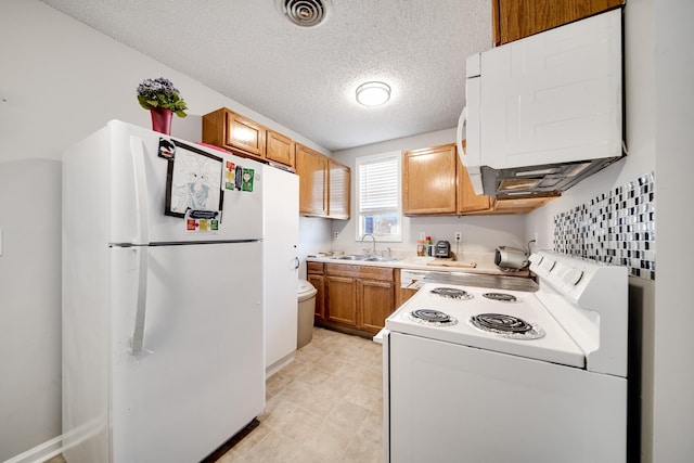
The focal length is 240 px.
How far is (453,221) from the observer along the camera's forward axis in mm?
3102

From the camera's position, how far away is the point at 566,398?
71 cm

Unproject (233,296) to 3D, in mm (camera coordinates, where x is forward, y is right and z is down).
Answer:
(1433, -668, 383)

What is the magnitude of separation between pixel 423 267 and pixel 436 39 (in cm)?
191

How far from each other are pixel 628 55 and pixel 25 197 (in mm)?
2681

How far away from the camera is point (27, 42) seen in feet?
4.43

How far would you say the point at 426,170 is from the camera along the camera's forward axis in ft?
9.58

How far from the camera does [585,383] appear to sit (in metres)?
0.69

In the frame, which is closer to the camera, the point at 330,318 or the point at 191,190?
the point at 191,190

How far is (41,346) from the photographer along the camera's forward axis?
1.38 meters

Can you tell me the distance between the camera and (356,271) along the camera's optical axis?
2.94 m

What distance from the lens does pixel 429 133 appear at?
3.21 metres

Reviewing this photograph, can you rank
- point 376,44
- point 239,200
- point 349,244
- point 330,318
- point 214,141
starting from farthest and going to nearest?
1. point 349,244
2. point 330,318
3. point 214,141
4. point 376,44
5. point 239,200

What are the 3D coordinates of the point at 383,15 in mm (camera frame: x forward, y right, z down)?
(1476, 220, -1309)

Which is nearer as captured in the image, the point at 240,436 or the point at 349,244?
the point at 240,436

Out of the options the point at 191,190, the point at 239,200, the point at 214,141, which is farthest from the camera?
the point at 214,141

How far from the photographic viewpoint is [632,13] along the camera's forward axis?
0.68m

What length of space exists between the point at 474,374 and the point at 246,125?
7.90 feet

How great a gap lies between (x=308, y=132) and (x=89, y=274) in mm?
2673

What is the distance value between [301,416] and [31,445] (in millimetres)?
1460

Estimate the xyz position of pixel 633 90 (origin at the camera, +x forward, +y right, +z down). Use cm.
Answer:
(68, 80, -39)

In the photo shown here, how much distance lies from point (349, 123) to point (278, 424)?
2.93 metres

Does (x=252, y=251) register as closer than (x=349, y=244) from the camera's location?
Yes
